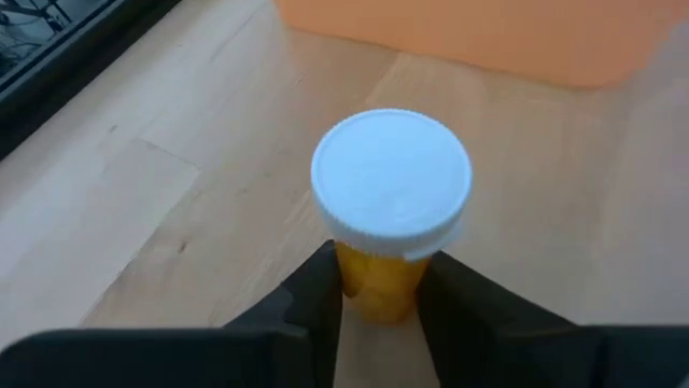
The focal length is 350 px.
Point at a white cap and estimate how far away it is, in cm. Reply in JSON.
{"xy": [391, 165], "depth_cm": 5.5}
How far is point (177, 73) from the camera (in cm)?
18.5
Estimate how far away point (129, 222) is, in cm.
14.0
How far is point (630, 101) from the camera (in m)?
0.127
